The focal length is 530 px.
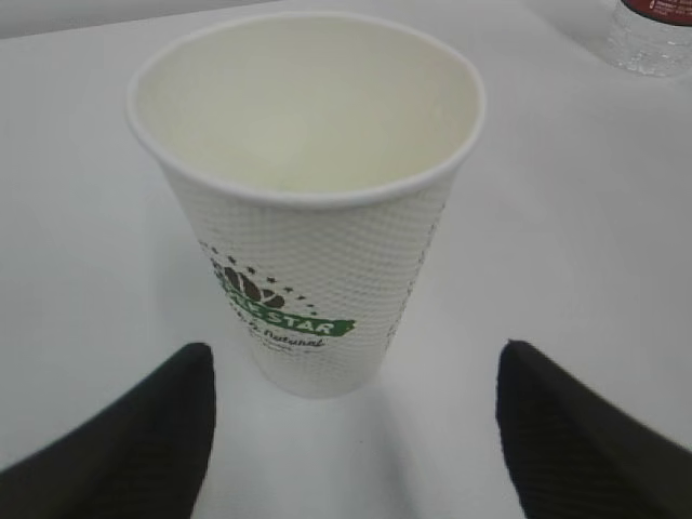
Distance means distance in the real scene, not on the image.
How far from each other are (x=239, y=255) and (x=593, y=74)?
1.064ft

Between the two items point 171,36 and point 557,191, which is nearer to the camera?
point 557,191

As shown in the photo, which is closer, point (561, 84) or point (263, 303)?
point (263, 303)

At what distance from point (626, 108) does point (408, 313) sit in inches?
8.48

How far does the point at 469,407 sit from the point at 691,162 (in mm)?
206

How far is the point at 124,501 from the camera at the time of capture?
77mm

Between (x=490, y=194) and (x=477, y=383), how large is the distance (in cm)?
11.3

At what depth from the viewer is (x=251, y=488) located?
184 mm

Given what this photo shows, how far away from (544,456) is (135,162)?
27.0cm

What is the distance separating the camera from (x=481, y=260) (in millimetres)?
254

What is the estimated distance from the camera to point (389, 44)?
161 millimetres

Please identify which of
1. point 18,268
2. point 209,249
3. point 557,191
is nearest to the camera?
point 209,249

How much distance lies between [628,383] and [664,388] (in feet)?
0.04

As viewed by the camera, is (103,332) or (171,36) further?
(171,36)

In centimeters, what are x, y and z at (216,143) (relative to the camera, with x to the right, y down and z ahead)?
(-4.2, -3.2, 17.2)

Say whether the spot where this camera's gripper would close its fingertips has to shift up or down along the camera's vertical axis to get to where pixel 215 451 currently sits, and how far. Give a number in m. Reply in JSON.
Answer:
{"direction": "down", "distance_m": 0.044}

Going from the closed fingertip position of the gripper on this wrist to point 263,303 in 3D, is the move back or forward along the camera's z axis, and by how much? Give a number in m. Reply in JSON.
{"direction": "forward", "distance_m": 0.031}

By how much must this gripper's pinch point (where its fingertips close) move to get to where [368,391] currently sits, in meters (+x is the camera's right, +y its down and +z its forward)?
(0.006, 0.027, 0.088)

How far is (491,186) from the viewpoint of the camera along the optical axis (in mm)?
289

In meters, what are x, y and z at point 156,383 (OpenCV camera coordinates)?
(-0.035, 0.026, 0.098)

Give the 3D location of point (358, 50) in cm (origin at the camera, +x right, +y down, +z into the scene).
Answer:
(0.4, -6.0, 16.6)

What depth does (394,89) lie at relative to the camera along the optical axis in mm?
168

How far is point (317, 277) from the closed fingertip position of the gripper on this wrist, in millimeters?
29

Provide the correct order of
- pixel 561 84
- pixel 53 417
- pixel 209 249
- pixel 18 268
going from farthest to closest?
1. pixel 561 84
2. pixel 18 268
3. pixel 53 417
4. pixel 209 249

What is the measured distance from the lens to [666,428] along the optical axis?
0.650 ft

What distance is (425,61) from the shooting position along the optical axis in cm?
15.6

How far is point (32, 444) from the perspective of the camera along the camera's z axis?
0.637 ft
